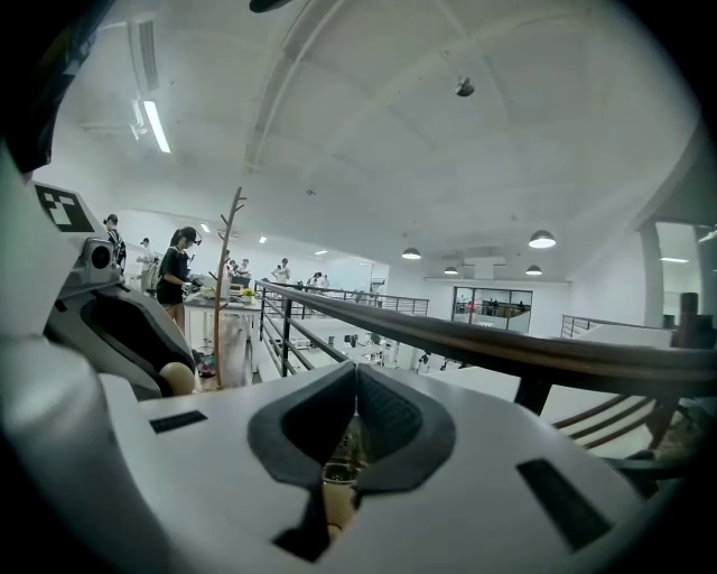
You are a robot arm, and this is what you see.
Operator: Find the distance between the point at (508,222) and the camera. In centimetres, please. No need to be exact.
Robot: Depth: 335 cm.
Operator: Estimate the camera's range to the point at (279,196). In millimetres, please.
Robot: Looks like 3579 mm.
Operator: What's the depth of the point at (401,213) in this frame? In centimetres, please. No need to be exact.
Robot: Its depth is about 429 cm.
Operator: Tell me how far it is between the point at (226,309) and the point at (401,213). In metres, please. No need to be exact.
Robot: About 4.34 m apart.
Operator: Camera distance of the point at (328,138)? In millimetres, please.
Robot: 2353 mm or so.
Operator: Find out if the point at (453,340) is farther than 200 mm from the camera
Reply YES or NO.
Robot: YES
